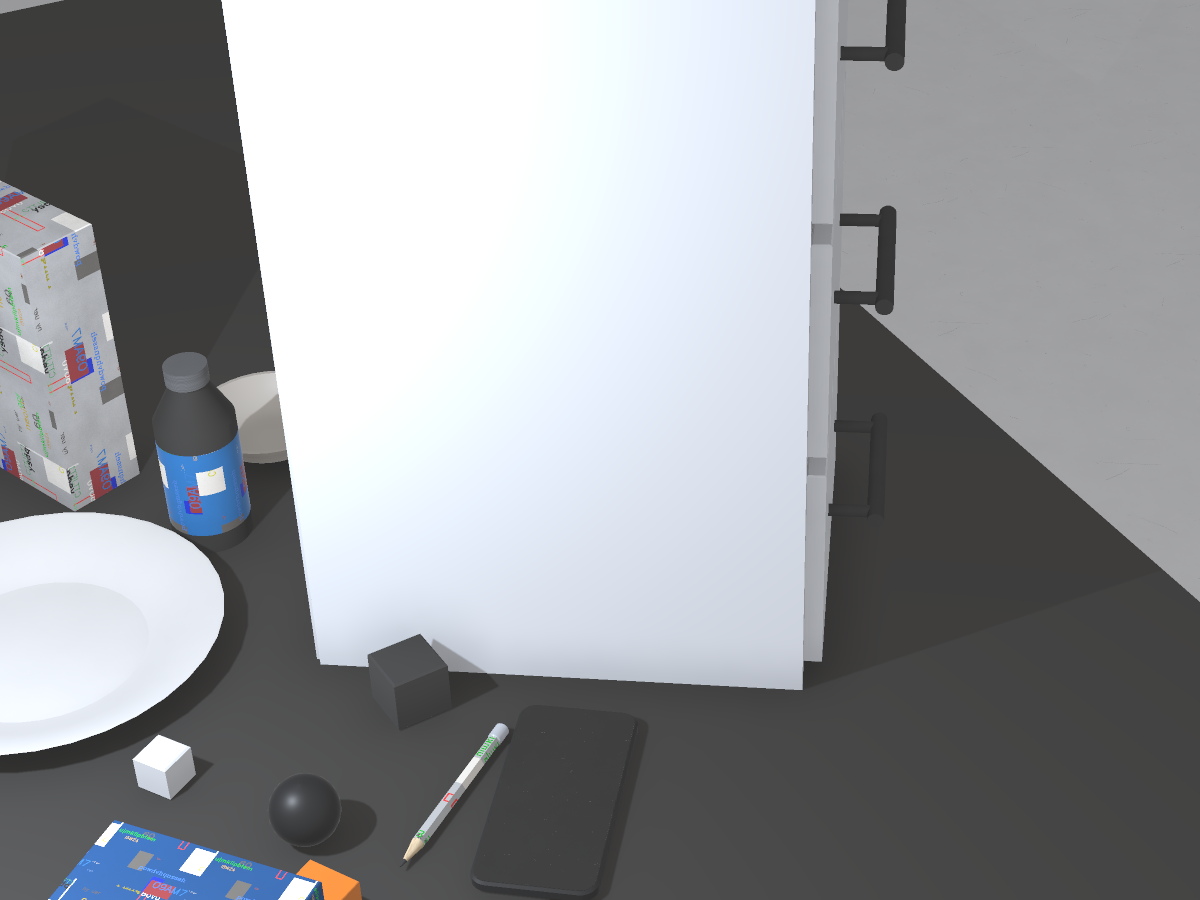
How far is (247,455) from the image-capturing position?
159.7 centimetres

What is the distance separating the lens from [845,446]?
162.1cm

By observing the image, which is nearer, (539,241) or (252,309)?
(539,241)

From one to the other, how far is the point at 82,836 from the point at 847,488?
58.4 centimetres

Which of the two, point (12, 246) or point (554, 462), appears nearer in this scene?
point (554, 462)

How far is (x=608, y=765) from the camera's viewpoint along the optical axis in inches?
52.84

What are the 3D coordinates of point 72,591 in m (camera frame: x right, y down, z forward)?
(-0.358, 0.096, 1.508)

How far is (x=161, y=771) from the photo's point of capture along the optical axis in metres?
1.331

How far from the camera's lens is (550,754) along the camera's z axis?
4.436 ft

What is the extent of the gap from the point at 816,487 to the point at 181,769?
420 mm

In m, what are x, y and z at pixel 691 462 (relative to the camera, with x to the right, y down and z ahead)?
(0.054, 0.007, 1.313)

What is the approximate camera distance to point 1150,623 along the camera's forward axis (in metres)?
1.444

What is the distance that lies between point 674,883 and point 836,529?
1.153 ft

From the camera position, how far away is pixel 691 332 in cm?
126.1

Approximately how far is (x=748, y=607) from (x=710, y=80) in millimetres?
356

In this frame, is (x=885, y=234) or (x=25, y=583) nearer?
(x=885, y=234)

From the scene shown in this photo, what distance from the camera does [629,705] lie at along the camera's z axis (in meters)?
1.398
